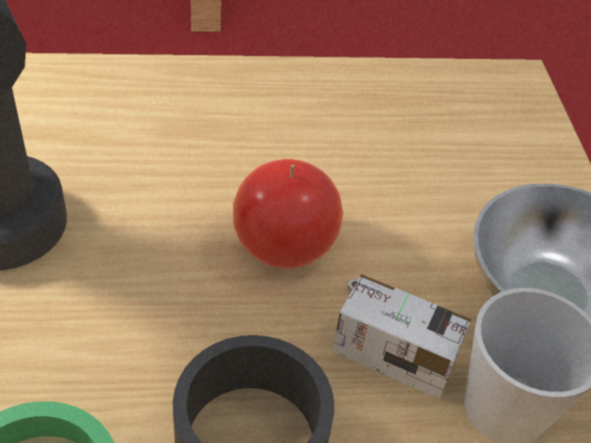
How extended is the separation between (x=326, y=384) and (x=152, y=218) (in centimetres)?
21.3

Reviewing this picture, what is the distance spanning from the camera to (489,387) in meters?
0.474

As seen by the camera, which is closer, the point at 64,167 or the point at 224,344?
the point at 224,344

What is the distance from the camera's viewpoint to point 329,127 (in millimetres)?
706

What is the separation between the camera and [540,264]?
0.613 metres

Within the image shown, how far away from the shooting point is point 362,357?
539mm

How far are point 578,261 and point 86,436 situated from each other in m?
0.372

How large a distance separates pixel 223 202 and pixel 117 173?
8.9 cm

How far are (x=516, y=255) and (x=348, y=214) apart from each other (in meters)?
0.130

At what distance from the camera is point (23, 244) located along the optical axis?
0.561m

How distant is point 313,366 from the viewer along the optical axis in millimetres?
485

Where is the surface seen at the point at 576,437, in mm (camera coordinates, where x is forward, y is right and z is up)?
(521, 178, -136)

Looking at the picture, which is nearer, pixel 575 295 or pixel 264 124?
pixel 575 295

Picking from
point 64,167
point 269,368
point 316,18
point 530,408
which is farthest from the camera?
point 316,18

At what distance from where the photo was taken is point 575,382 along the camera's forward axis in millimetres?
493

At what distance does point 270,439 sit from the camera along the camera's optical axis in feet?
1.652

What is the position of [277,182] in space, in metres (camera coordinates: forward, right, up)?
(0.555, -0.012, 0.026)
